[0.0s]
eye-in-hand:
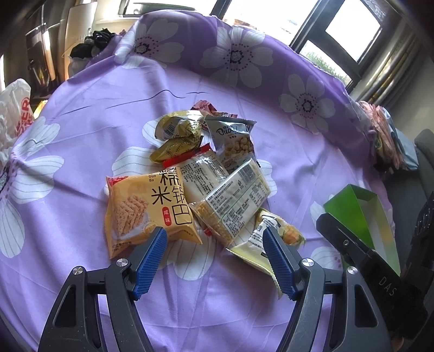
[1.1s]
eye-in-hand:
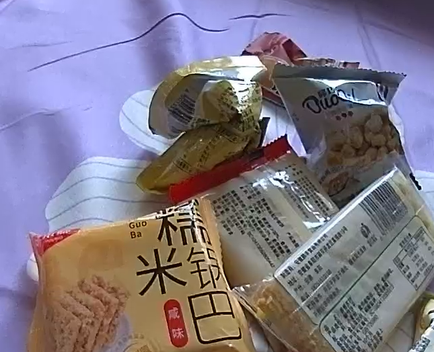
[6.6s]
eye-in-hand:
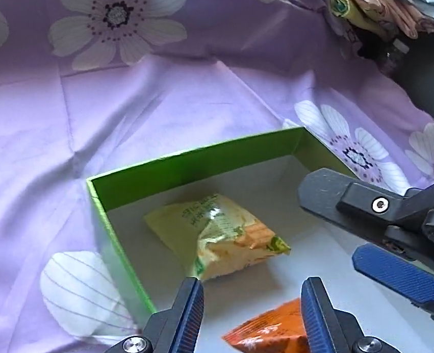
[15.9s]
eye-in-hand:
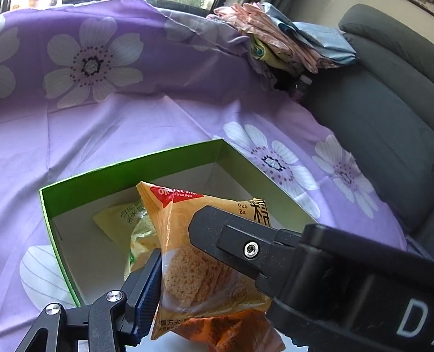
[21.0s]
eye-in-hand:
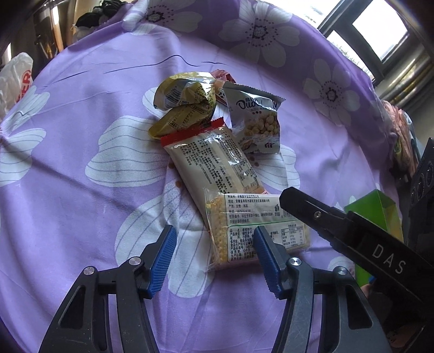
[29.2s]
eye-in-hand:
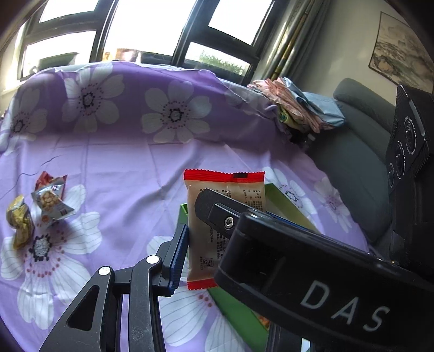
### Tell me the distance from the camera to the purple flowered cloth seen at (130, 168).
32.0 cm.

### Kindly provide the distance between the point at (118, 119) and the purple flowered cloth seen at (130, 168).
22.9 cm.

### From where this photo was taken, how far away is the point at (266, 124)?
60.7 cm.

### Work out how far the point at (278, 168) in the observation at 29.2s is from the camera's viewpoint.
57.3 cm.

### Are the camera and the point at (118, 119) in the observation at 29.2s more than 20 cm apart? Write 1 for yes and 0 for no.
1

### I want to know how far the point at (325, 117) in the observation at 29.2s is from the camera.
64.5 cm.

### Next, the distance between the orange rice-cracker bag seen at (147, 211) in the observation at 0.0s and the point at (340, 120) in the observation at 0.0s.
68.7 cm.

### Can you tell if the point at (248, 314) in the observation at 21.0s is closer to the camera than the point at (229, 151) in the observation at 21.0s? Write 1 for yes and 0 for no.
1

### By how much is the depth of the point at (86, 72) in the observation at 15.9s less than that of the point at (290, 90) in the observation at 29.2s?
23.5 cm.

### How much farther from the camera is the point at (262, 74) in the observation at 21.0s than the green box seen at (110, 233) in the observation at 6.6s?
14.9 cm.

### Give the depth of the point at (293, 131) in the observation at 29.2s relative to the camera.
73.2 cm.

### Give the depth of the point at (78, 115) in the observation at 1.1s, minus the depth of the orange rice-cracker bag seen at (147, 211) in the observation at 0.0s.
10.3 cm.

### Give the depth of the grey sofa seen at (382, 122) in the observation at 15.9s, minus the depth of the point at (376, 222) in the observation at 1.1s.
37.0 cm.

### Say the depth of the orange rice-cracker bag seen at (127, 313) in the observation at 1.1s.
13.2 cm.

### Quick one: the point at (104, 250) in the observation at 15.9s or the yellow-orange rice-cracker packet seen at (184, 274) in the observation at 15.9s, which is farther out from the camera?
The point at (104, 250) in the observation at 15.9s.

